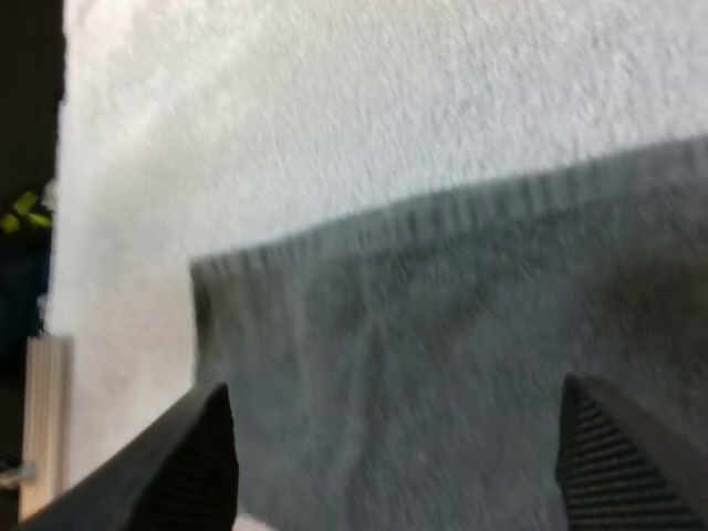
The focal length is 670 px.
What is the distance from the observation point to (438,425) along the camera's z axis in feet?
0.80

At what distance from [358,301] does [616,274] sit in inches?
4.58

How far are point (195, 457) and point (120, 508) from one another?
0.070 ft

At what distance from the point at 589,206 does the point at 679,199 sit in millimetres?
27

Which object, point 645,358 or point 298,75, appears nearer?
point 645,358

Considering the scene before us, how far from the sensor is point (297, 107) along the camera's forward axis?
33.3 cm

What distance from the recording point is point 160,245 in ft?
1.47

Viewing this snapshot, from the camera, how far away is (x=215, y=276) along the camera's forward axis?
38.6cm

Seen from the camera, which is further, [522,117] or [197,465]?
[522,117]

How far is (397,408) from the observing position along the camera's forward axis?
26.0cm

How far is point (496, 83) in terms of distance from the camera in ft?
0.77

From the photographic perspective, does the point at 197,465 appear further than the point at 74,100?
No

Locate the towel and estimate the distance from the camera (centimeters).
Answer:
(443, 377), 24.3 centimeters

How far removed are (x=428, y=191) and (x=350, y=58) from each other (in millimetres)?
85

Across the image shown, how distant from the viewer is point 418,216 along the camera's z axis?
260 millimetres

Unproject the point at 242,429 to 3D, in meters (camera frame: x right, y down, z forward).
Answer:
(-0.061, 0.079, 0.348)

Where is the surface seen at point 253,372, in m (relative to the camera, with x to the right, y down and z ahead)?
(-0.055, 0.049, 0.345)

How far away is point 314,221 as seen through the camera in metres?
0.31
